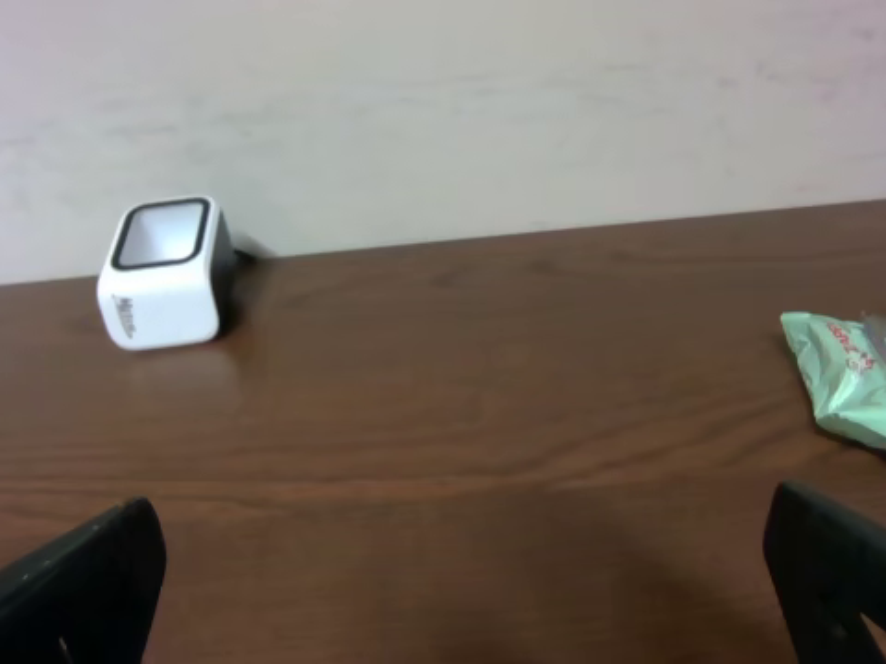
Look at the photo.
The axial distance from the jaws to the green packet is 23.4 cm.
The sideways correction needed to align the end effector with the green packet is 22.8 cm right.
